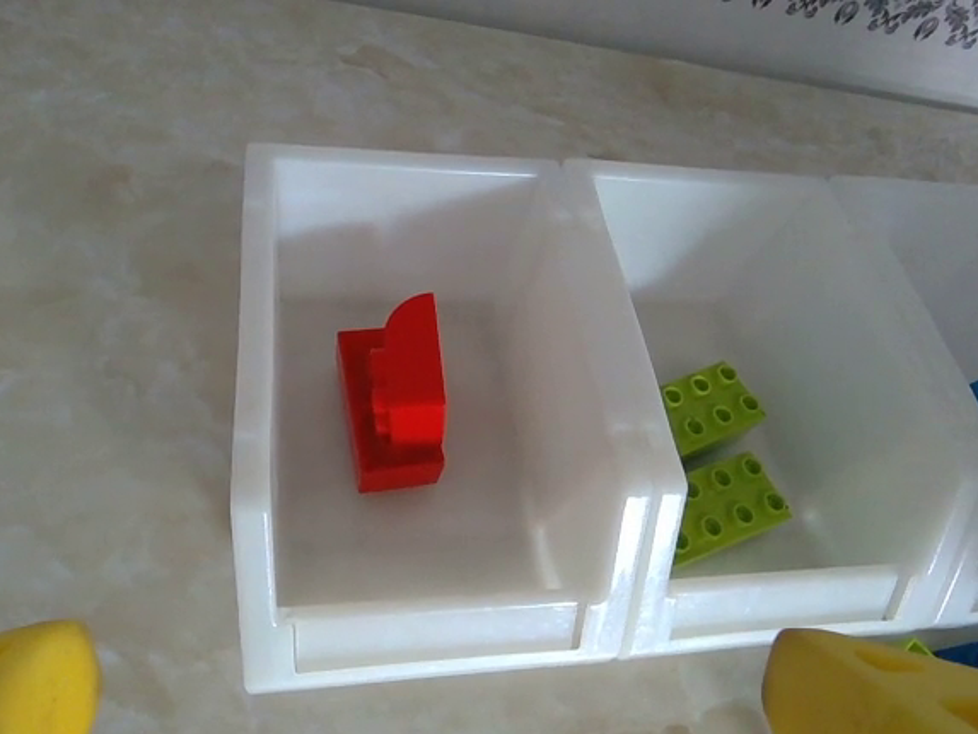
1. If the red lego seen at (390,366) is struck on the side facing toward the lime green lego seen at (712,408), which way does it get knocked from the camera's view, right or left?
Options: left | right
left
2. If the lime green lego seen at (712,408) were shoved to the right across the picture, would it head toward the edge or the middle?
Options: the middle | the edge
the edge
